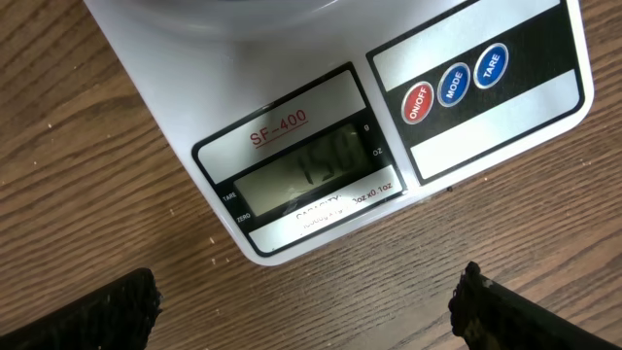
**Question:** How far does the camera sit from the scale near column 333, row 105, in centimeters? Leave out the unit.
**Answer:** 11.5

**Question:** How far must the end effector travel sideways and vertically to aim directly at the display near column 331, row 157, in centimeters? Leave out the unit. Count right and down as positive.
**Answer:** [0.8, -2.5]

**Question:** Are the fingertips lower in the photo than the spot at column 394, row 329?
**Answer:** nope

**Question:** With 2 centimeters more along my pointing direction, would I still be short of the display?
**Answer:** yep

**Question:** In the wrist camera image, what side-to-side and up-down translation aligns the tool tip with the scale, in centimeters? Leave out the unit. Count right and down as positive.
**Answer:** [0.9, -4.5]

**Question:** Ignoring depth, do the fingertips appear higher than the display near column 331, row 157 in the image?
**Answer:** nope

